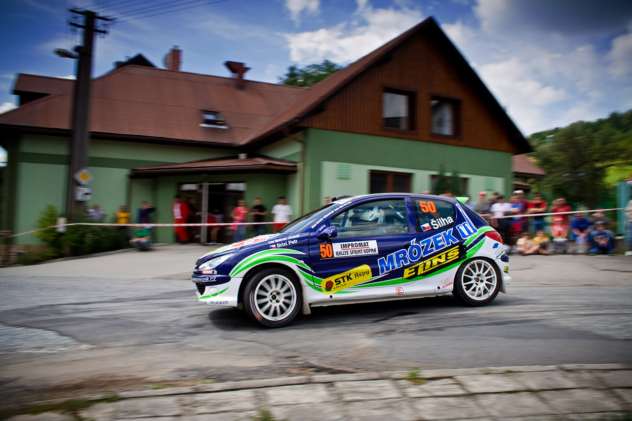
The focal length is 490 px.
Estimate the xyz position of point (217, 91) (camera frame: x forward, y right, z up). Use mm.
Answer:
(23188, -4719, 5672)

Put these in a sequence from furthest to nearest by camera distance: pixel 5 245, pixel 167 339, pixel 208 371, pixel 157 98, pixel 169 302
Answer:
pixel 157 98 → pixel 5 245 → pixel 169 302 → pixel 167 339 → pixel 208 371

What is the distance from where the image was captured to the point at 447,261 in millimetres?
6660

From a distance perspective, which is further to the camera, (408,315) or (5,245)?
(5,245)

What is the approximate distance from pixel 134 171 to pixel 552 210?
48.4 feet

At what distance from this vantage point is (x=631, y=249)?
40.1ft

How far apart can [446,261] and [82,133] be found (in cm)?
1411

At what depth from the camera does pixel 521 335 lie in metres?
5.30

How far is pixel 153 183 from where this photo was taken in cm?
1962

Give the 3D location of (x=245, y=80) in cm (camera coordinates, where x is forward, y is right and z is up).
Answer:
(2461, -356, 657)

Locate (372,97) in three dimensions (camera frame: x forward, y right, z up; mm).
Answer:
(17484, 2032, 4046)

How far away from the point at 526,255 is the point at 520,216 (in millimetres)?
1084

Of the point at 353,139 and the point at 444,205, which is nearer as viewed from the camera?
the point at 444,205

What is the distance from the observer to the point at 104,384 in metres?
4.02

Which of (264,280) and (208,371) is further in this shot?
(264,280)

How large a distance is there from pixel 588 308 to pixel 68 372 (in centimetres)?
634

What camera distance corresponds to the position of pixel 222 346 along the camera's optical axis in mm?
5141

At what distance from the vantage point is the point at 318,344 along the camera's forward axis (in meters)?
5.12

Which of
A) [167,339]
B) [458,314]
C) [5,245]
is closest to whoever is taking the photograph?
[167,339]

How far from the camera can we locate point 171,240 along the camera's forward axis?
18.8 m

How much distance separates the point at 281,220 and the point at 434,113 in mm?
8133

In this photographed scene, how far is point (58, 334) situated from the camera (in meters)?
5.76

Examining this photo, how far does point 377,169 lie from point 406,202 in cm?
1102
